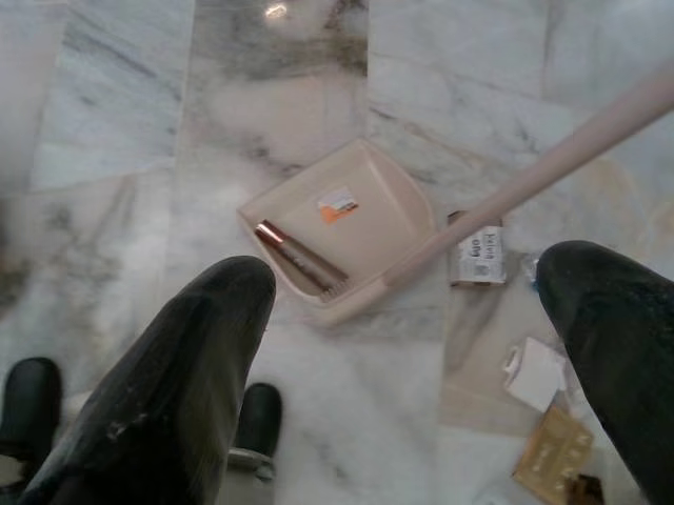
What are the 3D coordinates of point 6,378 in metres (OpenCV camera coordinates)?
(-0.484, 0.190, 0.615)

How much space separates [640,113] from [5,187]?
82.9 cm

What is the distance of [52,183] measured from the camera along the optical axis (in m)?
0.683

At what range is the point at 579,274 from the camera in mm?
87

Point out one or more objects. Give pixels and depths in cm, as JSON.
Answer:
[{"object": "brown packet", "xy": [554, 455], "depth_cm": 73.4}, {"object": "beige dustpan", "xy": [348, 226], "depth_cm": 73.7}, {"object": "small box", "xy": [475, 254], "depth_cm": 73.5}, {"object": "brown tube", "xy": [300, 256], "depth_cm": 68.6}]

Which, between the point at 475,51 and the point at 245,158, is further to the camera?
the point at 475,51

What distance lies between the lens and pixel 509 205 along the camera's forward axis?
29.4 centimetres

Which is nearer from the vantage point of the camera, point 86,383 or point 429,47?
point 86,383

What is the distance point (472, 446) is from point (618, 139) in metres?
0.663

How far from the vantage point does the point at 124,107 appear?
721mm

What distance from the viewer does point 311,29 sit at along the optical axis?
2.620 ft

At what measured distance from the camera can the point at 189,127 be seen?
73.1 centimetres

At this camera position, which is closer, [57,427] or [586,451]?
[57,427]

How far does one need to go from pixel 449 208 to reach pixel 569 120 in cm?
34.6

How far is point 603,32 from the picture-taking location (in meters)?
0.916

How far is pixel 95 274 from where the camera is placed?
669 mm

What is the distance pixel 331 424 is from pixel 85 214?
1.728 ft

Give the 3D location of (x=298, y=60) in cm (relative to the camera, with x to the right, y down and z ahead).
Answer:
(-7.3, -35.1, 78.4)
